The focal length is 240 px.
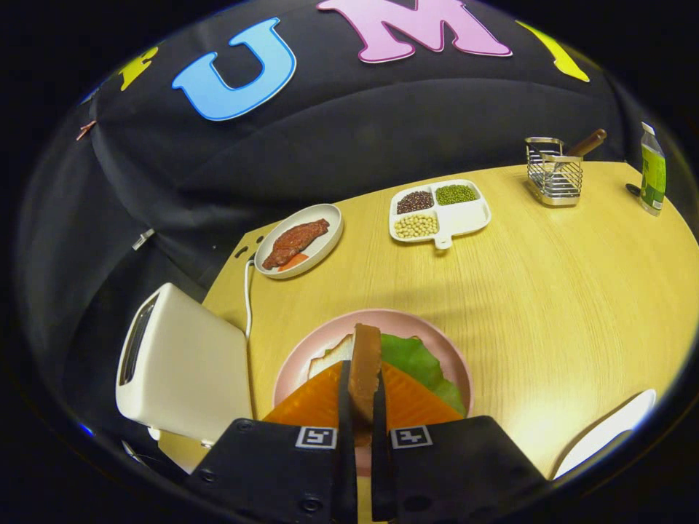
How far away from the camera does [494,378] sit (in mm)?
159

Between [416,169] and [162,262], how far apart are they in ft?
2.89

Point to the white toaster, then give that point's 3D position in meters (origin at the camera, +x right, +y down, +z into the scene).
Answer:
(180, 364), at (-0.168, 0.110, 0.167)

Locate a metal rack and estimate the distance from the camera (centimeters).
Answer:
(555, 175), 23.8 centimeters

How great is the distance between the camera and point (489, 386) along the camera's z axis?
6.14 inches

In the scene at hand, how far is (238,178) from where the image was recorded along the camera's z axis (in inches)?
21.66

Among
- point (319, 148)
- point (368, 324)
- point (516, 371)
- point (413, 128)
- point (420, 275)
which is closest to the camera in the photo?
point (516, 371)

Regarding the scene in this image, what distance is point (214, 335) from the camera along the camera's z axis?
0.25 m

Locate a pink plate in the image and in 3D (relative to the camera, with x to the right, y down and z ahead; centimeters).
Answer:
(402,320), at (5.2, 6.6, 22.6)

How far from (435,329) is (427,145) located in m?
0.42

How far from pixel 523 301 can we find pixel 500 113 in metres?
0.43

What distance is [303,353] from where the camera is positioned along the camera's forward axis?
24.3 cm

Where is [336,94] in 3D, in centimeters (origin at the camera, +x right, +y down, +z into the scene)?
(-3.3, -37.8, 35.5)

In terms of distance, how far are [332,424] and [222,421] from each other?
185 mm

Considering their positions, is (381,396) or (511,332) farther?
(511,332)

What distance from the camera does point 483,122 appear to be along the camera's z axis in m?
0.35

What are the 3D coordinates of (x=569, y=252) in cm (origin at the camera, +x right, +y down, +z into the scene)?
(26.5, -1.7, 19.8)

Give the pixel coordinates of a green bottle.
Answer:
(652, 175)

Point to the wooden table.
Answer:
[569,306]

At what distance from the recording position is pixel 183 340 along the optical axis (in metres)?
0.19

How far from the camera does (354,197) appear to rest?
1.666 feet

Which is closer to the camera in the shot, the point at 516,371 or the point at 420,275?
the point at 516,371
